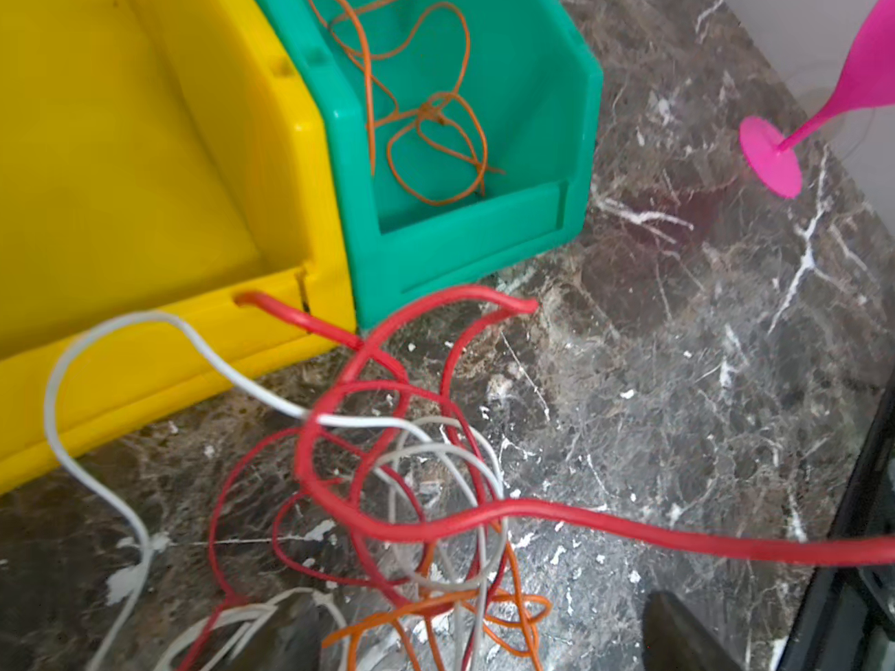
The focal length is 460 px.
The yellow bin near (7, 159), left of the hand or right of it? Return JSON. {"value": "left"}
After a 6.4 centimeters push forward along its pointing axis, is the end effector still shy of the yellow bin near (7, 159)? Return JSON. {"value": true}
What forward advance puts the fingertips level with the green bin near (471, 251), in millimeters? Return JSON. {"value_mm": 117}
